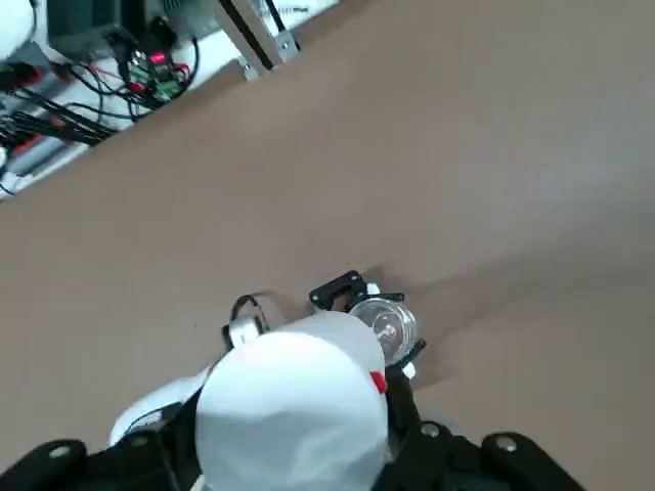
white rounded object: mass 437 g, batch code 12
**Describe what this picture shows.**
A wrist camera view of a large white rounded object between black gripper parts, with a small clear round item beside it on a tan surface and electronics with tangled wires at the top left.

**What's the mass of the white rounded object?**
437 g

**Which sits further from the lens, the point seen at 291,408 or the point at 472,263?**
The point at 472,263.

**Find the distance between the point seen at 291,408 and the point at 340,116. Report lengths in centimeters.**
About 42.9 centimetres.

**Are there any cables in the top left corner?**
Yes, there's a tangle of mostly black cables there.

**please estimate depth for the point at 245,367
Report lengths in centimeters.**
About 11.8 centimetres.

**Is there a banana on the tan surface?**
No, no banana.

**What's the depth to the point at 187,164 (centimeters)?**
About 52.6 centimetres.

